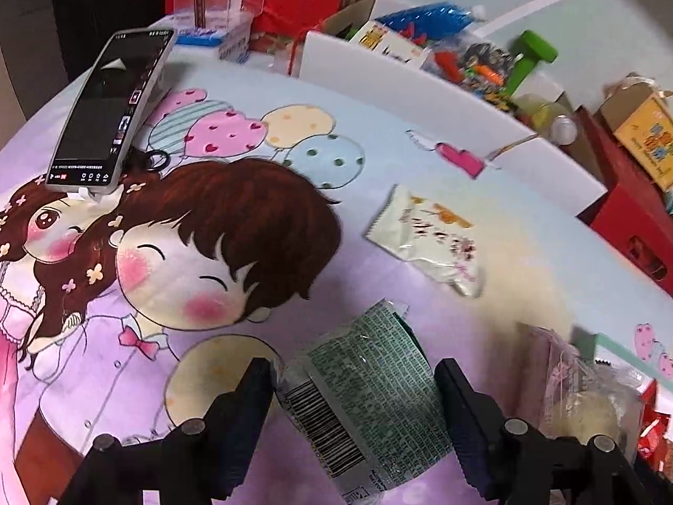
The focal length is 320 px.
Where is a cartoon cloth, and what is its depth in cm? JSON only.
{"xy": [91, 367], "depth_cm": 13.8}
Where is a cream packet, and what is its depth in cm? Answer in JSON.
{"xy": [429, 242], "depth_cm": 21.4}
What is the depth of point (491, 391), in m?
0.199
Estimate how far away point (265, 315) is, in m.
0.181
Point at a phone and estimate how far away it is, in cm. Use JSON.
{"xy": [109, 105], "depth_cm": 17.5}
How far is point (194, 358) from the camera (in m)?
0.158
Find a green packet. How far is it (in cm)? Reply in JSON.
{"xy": [368, 404], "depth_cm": 10.2}
